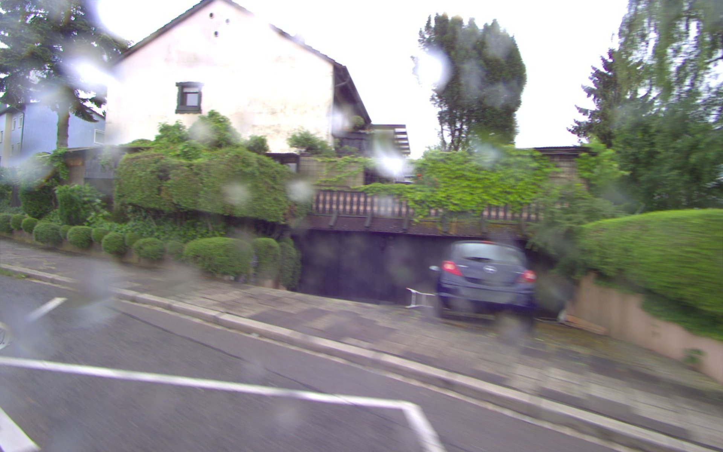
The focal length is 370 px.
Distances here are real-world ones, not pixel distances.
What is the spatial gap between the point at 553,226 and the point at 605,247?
2078 millimetres

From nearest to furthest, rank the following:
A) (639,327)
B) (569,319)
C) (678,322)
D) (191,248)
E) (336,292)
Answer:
(678,322) → (639,327) → (191,248) → (569,319) → (336,292)

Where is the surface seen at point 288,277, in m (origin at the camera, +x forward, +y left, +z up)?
(10.21, 2.05, -1.09)

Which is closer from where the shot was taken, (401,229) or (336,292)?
(401,229)

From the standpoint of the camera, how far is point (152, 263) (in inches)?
334

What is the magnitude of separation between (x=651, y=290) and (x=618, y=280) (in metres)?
2.41

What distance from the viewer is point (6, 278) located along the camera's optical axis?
6267 mm

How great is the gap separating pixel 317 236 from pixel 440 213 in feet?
12.6

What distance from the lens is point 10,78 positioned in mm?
19378

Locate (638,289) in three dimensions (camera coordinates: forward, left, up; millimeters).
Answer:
(6681, -4947, -916)

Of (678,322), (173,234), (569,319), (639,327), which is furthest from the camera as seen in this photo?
(569,319)

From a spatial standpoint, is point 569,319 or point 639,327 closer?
point 639,327

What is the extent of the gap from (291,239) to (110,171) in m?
5.26

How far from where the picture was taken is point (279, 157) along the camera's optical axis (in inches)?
452

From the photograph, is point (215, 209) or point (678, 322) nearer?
point (678, 322)

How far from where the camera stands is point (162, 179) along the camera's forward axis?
841cm

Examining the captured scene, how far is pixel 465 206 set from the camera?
10.7m

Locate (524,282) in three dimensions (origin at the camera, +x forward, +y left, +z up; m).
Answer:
(6.02, -2.62, -0.73)

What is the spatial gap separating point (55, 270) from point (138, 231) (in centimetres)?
223

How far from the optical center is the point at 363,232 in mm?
11197

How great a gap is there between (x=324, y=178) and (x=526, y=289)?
724 centimetres

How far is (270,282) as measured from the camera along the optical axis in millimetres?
10089

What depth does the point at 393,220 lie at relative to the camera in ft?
36.0
